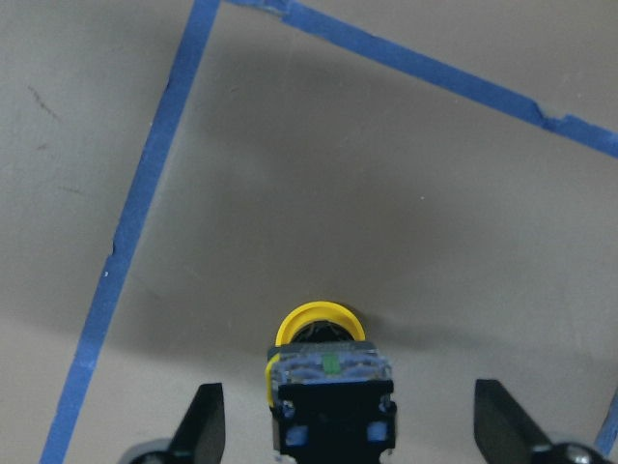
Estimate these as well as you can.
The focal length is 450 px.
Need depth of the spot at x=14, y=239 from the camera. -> 191mm
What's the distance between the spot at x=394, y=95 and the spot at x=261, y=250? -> 90mm
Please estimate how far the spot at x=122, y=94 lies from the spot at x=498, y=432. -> 187mm
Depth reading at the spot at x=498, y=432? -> 128mm
